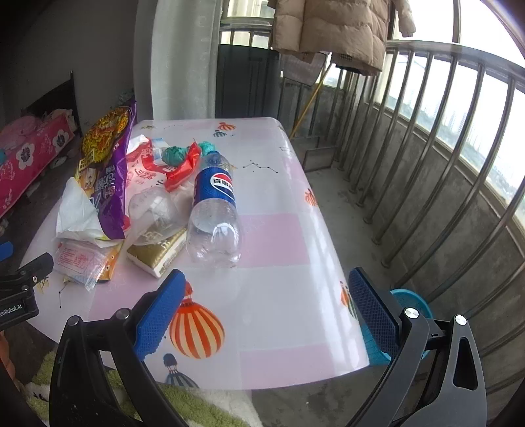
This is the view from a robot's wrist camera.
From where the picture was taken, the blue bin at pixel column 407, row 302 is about 0.504 m away.
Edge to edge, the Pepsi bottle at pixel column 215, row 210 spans 0.054 m.
